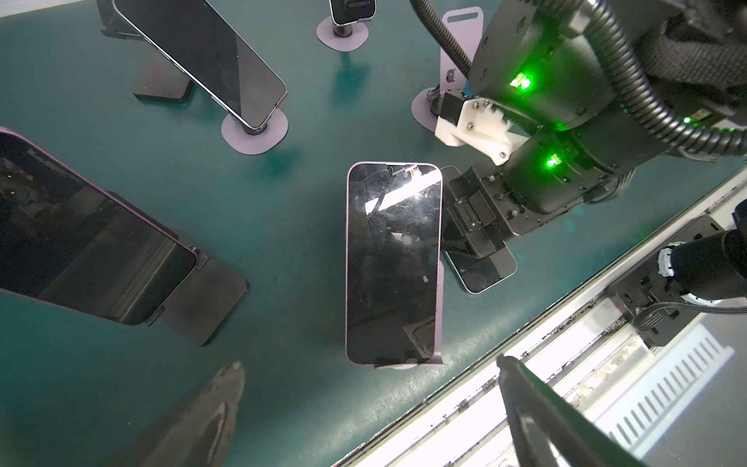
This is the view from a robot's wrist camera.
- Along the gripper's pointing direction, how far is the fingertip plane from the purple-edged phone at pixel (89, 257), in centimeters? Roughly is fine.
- 9 centimeters.
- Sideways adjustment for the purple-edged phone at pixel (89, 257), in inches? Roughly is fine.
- About 8 inches to the left.
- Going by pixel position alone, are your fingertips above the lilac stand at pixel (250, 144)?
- No.
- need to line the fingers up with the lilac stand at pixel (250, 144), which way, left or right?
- Left!
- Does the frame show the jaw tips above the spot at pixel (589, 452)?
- Yes.
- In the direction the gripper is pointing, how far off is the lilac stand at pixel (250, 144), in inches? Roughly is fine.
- Looks like 12 inches.
